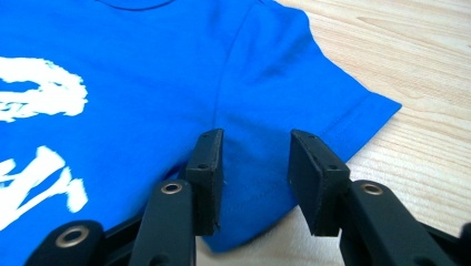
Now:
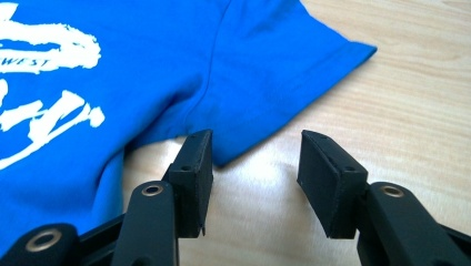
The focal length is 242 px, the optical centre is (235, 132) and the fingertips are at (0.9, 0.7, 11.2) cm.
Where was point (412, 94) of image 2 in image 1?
[442, 164]
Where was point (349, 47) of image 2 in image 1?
[370, 99]
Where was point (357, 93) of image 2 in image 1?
[379, 161]
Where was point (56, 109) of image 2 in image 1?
[29, 172]
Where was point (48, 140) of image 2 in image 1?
[17, 216]
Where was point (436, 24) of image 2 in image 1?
[462, 74]
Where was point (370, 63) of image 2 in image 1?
[393, 122]
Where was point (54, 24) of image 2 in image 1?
[35, 59]
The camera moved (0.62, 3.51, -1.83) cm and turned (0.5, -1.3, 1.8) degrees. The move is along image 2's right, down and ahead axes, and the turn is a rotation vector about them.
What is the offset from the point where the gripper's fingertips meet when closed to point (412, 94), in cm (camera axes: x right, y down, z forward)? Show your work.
In image 1: (442, 164)
Lens distortion: small
Without the rotation = (442, 164) rotated by (-0.5, 1.3, -1.8) degrees = (453, 160)
Parallax in y = 160 - 94 = 66 px
Pixels from centre = 160 - 132 = 28 px
Depth = (focal length * move down - pixels from centre * move ahead) / parallax = (242 * 3.51 - 28 * (-1.83)) / 66 = (849.42 - (-51.24)) / 66 = 900.66 / 66 = 13.6 cm
Right of the camera: about 10.1 cm
Down from the camera: about -2.2 cm
Offset = (right, down, depth) - fingertips = (10.1, -2.2, 13.6) - (0.9, 0.7, 11.2) = (9.2, -2.9, 2.4) cm
Is that point where the fingertips would close? no
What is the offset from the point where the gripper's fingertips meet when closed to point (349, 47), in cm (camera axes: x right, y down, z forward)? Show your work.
In image 1: (370, 99)
Lens distortion: small
Without the rotation = (370, 99) rotated by (-0.5, 1.3, -1.8) degrees = (376, 96)
Parallax in y = 96 - 47 = 49 px
Pixels from centre = 96 - 132 = -36 px
Depth = (focal length * move down - pixels from centre * move ahead) / parallax = (242 * 3.51 - (-36) * (-1.83)) / 49 = (849.42 - 65.88) / 49 = 783.54 / 49 = 16.0 cm
Right of the camera = (x - centre x) * depth / focal length = (349 - 235) * 16.0 / 242 = 7.5 cm
Down from the camera = (y - centre y) * depth / focal length = (47 - 132) * 16.0 / 242 = -5.6 cm
Offset = (right, down, depth) - fingertips = (7.5, -5.6, 16.0) - (0.9, 0.7, 11.2) = (6.6, -6.3, 4.8) cm
Is that point where the fingertips would close? no
